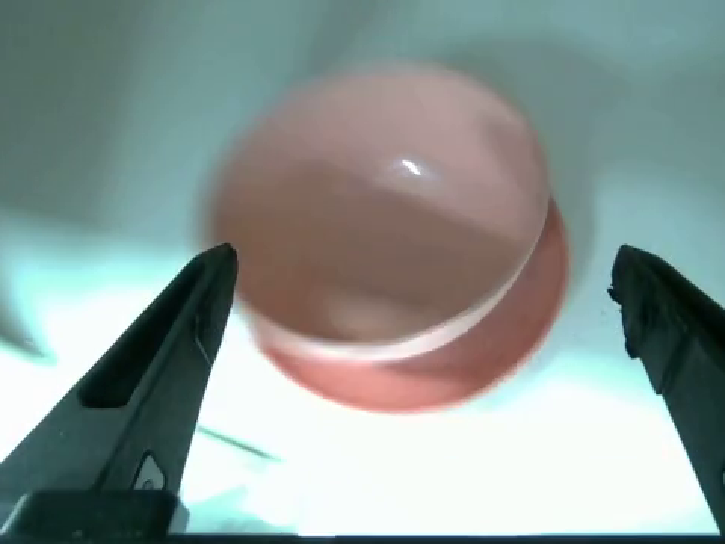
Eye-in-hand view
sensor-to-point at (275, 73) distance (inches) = 13.6
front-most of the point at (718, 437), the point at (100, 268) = point at (718, 437)
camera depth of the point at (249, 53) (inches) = 14.2
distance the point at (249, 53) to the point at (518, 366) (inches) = 11.5
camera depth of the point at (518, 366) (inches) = 8.5
